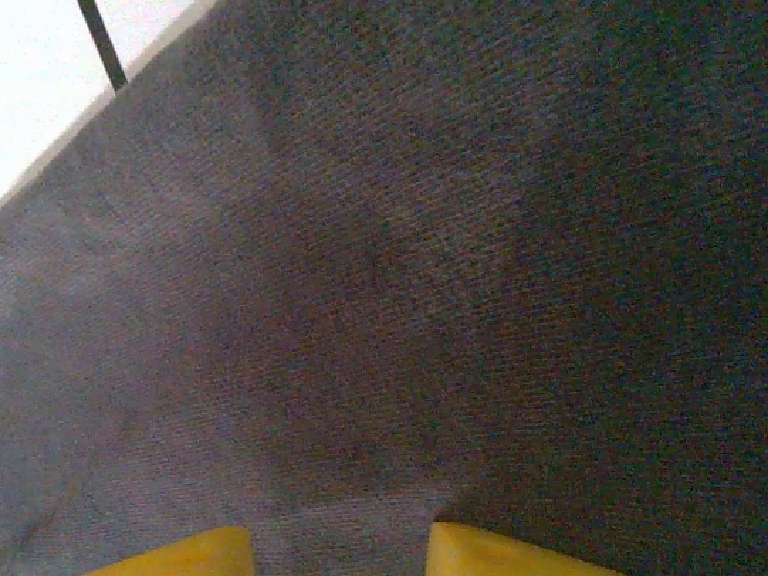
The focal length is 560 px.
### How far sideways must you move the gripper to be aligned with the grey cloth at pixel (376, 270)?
5 mm right

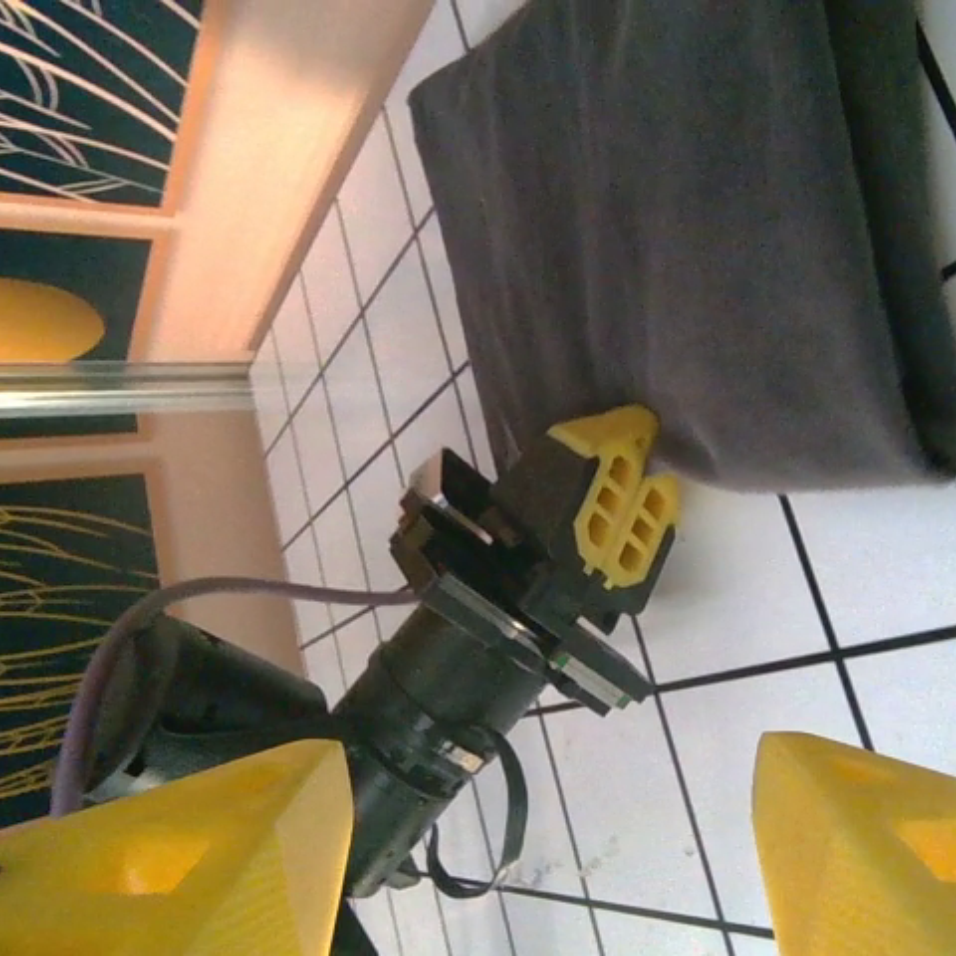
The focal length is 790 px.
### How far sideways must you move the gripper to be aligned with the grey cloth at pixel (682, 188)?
47 mm right

